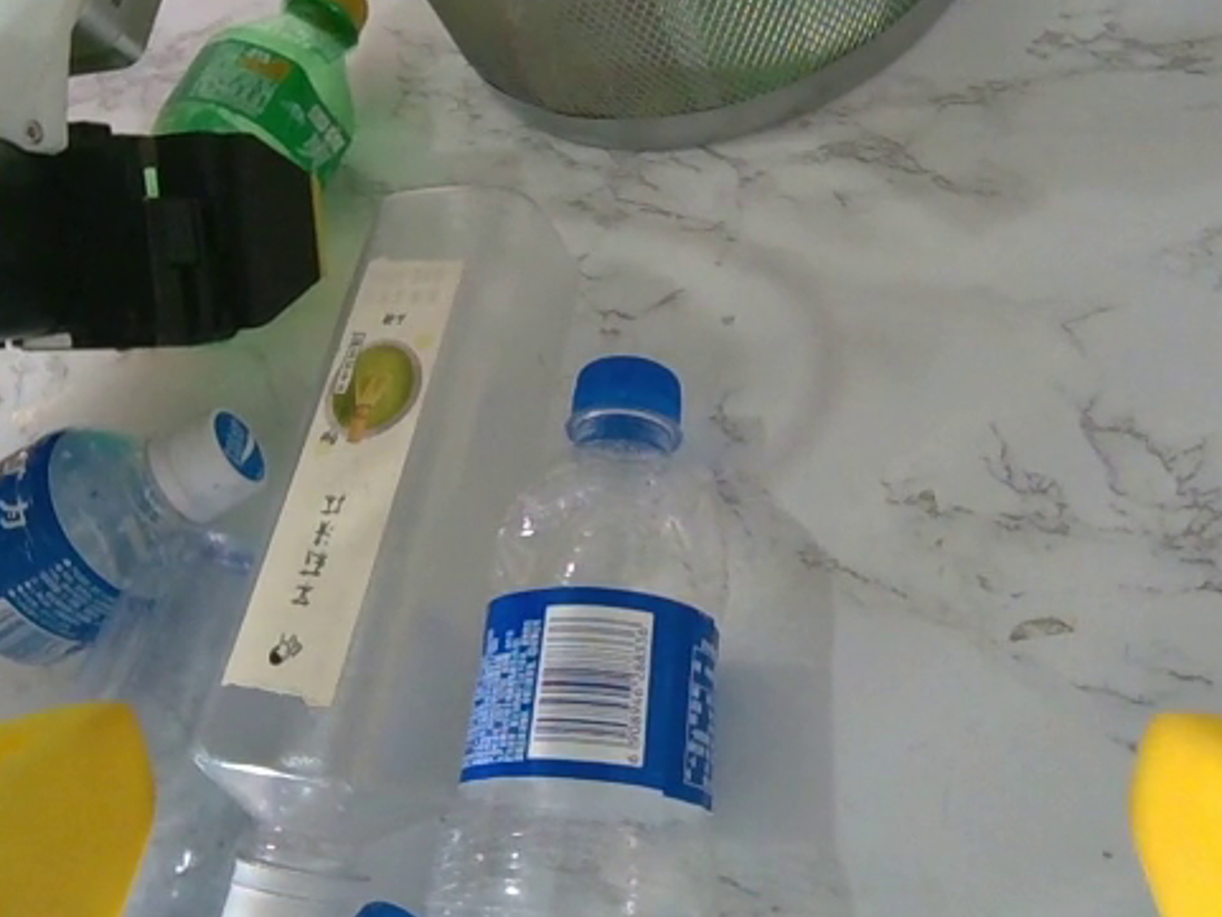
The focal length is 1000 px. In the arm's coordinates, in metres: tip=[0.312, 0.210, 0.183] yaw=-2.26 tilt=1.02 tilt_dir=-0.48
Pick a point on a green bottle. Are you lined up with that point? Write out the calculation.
Green bottle: at (270, 77)
Going straight down, the gripper lands at: (868, 902)
Error right in the image ≈ -0.177 m
Error up in the image ≈ 0.265 m
Image right, in the arm's axes = (cos(yaw), sin(yaw)) = (cos(-2.26), sin(-2.26)) = (-0.636, -0.772)
Image up, in the arm's axes = (-sin(yaw), cos(yaw)) = (0.772, -0.636)
Move = error right × image right + error up × image up = -0.177 × (-0.636, -0.772) + 0.265 × (0.772, -0.636) = (0.317, -0.032) m
Goal = tip + move = (0.312, 0.210) + (0.317, -0.032) = (0.629, 0.178) m
Length of the move = √(0.317² + (-0.032)²) = 0.319 m
Lined up (within 0.02 m)? 0.319 ≥ 0.02, so no
